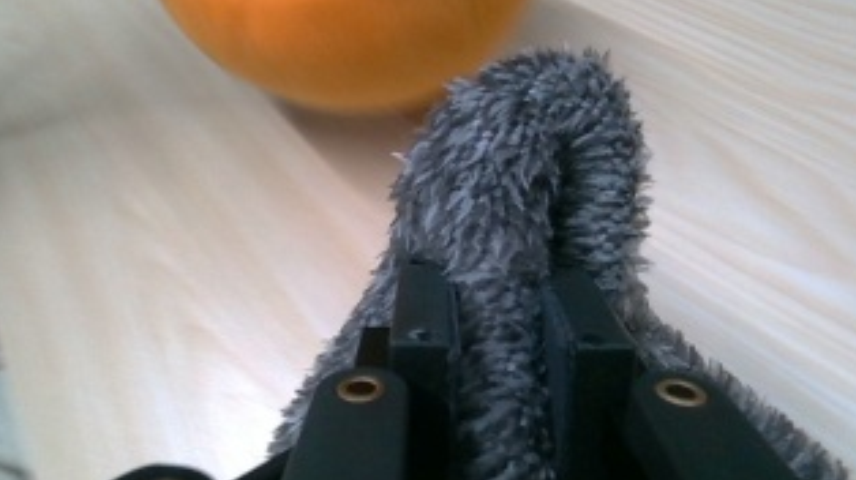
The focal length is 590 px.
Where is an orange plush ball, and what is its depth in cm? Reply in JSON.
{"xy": [350, 12], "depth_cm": 17.9}
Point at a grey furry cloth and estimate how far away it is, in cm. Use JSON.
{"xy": [519, 197], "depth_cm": 9.4}
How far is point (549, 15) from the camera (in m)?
0.273
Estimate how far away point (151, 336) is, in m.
0.223
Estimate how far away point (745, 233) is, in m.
0.189
